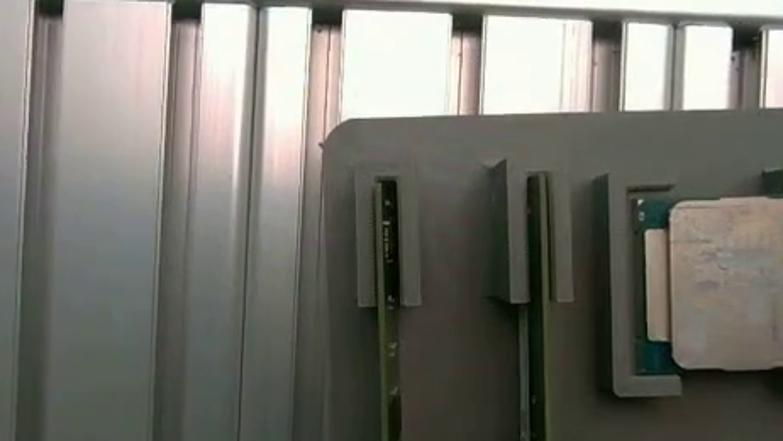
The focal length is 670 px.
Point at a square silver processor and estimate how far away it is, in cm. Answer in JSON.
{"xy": [749, 258], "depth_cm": 16.7}
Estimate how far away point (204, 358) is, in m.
0.190
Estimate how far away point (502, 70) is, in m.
0.189
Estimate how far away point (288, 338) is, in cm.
19.0
